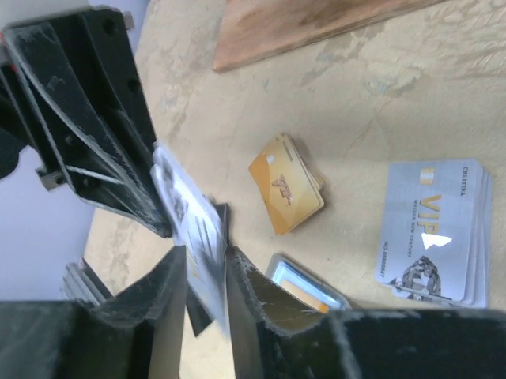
How long is the silver VIP card seen at (427, 262) physically (millimeters)?
~88 mm.
Along the viewing direction, how far away is the silver VIP card seen at (427, 262) (millimeters)?
~216 mm.
